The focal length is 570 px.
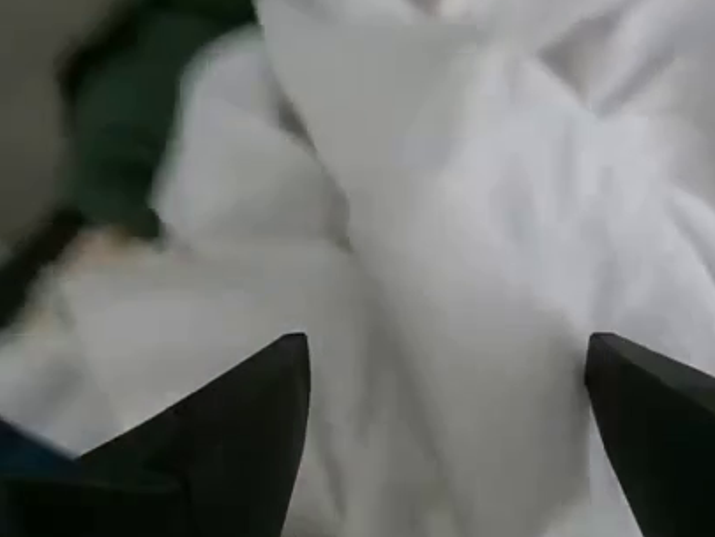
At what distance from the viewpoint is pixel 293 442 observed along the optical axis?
0.09m

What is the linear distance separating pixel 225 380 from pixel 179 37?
0.27 m

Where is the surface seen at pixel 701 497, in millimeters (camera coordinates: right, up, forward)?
(44, -29, 70)

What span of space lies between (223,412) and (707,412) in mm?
61

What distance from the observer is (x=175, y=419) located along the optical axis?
0.07 metres

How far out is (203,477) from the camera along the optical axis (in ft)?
0.20

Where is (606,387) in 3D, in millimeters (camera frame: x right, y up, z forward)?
(43, -21, 95)

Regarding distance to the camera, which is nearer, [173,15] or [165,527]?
[165,527]

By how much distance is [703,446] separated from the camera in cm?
6.9

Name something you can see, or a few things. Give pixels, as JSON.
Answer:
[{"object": "white cloth", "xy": [569, 205]}]

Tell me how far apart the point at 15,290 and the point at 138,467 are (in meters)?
0.22

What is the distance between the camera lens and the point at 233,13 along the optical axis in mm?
308

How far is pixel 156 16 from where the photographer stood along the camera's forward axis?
31.8cm

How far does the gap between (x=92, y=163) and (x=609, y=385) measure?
0.24 meters

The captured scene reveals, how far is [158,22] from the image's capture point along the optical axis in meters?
0.32

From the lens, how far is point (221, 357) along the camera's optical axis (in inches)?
5.86
